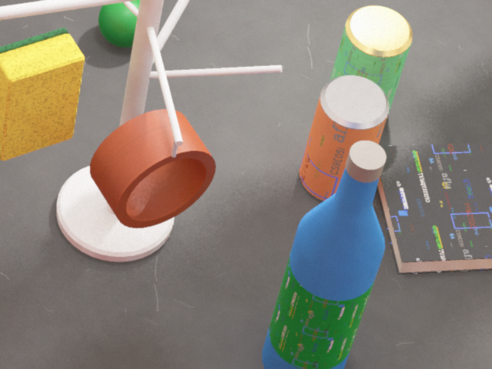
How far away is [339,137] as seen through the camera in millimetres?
1942

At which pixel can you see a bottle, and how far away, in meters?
(330, 271), 1.735 meters

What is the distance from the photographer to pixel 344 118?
1929mm

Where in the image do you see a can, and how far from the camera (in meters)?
[339, 128], 1.933 meters

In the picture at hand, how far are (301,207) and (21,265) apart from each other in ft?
0.927

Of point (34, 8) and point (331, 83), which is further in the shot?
point (331, 83)

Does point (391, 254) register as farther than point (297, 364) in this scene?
Yes

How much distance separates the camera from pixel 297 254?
69.13 inches

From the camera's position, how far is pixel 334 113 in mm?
1931

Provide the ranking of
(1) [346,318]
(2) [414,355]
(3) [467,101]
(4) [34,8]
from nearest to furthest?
1. (4) [34,8]
2. (1) [346,318]
3. (2) [414,355]
4. (3) [467,101]

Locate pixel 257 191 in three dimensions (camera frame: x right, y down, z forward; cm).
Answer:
(1.2, 0.7, 201.7)

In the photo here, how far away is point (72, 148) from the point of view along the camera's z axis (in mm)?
2014

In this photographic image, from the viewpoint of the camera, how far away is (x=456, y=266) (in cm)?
198.8

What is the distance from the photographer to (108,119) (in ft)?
6.705

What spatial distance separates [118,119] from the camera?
204.6 centimetres

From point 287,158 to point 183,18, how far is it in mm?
203

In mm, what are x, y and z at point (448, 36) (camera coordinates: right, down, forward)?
(213, -155, 2184)

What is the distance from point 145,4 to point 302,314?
29.9 centimetres

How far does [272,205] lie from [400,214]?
0.124 meters
